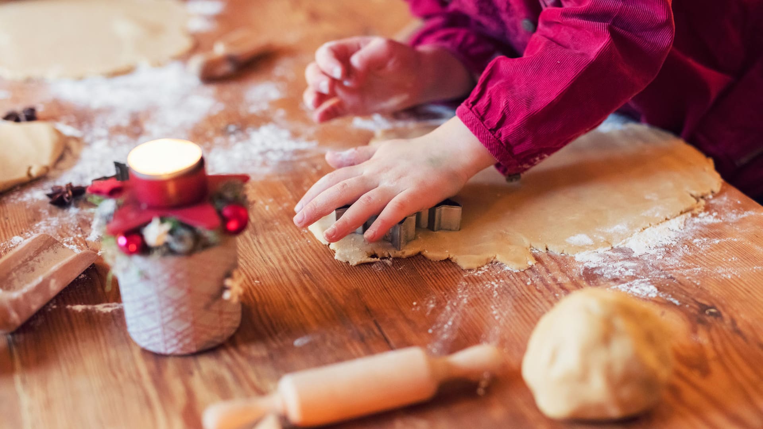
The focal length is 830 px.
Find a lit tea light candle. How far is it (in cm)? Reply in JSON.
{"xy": [167, 172], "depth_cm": 40.0}
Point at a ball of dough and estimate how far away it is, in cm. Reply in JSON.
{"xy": [598, 356], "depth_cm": 38.8}
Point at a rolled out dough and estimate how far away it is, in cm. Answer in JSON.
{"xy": [560, 203], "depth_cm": 58.0}
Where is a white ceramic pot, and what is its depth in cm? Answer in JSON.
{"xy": [179, 299], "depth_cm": 41.8}
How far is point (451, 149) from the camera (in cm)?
55.5
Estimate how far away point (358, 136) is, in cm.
69.6
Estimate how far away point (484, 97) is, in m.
0.554
